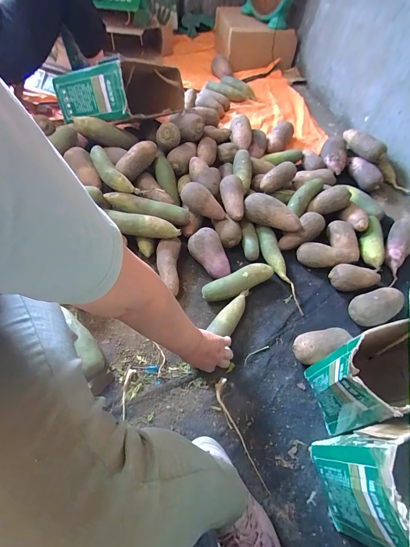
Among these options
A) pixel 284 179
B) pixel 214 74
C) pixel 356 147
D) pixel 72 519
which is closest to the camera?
pixel 72 519

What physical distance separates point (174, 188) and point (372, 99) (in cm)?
80.1

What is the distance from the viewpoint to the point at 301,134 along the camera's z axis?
1.153m

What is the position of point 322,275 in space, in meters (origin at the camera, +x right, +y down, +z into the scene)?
(0.318, 0.006, 0.749)

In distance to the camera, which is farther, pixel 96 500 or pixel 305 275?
pixel 305 275

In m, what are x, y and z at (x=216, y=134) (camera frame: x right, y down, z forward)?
(0.041, -0.482, 0.964)

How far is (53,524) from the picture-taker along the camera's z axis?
0.141 m

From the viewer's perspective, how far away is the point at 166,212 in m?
0.758

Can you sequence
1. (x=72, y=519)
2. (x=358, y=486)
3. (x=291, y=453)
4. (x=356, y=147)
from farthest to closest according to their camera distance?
(x=356, y=147) > (x=291, y=453) > (x=358, y=486) > (x=72, y=519)

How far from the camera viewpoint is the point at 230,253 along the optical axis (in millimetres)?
839

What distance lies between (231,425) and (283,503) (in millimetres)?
153

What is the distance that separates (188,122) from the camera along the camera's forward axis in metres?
0.877

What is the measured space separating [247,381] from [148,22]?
4.765 ft

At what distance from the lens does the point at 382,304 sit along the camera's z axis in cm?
62.9

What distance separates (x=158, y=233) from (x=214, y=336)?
12.59 inches

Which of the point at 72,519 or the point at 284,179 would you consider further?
the point at 284,179

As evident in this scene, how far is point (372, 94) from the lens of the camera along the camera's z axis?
38.52 inches

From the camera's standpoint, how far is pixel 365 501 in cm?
36.7

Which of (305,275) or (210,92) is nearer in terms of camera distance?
(305,275)

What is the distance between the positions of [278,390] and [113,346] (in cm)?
38.9

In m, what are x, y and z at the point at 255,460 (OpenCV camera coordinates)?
(0.098, 0.364, 0.540)

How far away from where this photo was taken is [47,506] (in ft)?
0.476

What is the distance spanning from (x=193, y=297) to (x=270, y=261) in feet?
0.746
